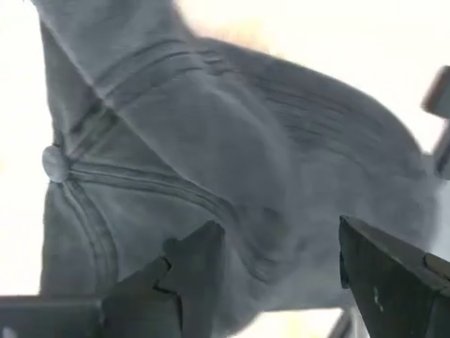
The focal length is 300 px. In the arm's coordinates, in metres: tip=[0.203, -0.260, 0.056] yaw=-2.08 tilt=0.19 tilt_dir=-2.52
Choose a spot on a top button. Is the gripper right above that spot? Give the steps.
Top button: at (55, 163)
Where the gripper would land: (255, 169)
Offset right in the picture ≈ -0.097 m
Offset up in the picture ≈ 0.007 m
Picture right, in the arm's axes = (cos(yaw), sin(yaw)) = (cos(-2.08), sin(-2.08)) = (-0.487, -0.873)
Picture up, in the arm's axes = (-sin(yaw), cos(yaw)) = (0.873, -0.487)
Move = offset right · picture right + offset up · picture up = -0.097 · (-0.487, -0.873) + 0.007 · (0.873, -0.487) = (0.053, 0.081) m
Target = tip + move = (0.203, -0.260) + (0.053, 0.081) = (0.256, -0.179) m
Length of the move = √(0.053² + 0.081²) = 0.097 m
Lined up (within 0.02 m)? 0.097 ≥ 0.02, so no
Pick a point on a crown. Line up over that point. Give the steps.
Crown: at (268, 178)
Where the gripper would land: (255, 169)
Offset right in the picture ≈ 0.007 m
Offset up in the picture ≈ -0.005 m
Picture right, in the arm's axes = (cos(yaw), sin(yaw)) = (cos(-2.08), sin(-2.08)) = (-0.487, -0.873)
Picture up, in the arm's axes = (-sin(yaw), cos(yaw)) = (0.873, -0.487)
Move = offset right · picture right + offset up · picture up = 0.007 · (-0.487, -0.873) + (-0.005) · (0.873, -0.487) = (-0.008, -0.004) m
Target = tip + move = (0.203, -0.260) + (-0.008, -0.004) = (0.195, -0.264) m
Length of the move = √((-0.008)² + (-0.004)²) = 0.009 m
Lined up before moving (within 0.02 m)? 0.009 < 0.02, so yes
